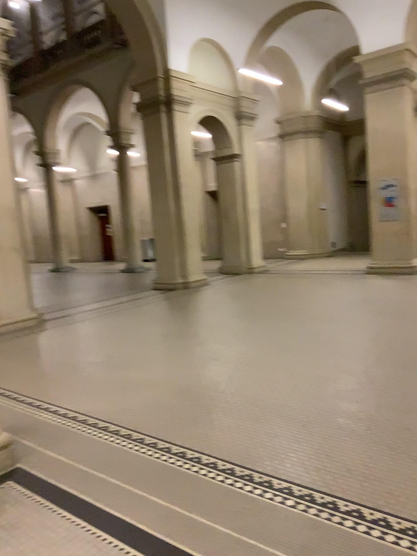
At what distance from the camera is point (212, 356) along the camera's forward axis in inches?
193

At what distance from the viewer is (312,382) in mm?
3938

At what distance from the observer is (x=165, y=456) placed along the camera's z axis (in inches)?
114

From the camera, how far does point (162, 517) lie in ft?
7.46

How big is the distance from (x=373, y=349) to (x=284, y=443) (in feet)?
6.91

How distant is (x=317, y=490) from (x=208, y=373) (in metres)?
2.08

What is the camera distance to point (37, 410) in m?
3.81

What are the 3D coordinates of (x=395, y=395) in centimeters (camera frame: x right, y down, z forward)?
(143, 94, 352)

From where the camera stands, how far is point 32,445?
318 cm

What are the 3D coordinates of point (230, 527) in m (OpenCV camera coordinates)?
(0.11, 1.20, 2.17)

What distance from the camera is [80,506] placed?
242 cm

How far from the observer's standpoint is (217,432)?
10.3ft

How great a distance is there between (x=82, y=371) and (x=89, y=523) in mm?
2501

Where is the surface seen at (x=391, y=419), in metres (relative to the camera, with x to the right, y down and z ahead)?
(1.25, 1.00, 3.14)

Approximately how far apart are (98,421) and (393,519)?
216cm

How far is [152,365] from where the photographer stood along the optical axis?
15.5ft
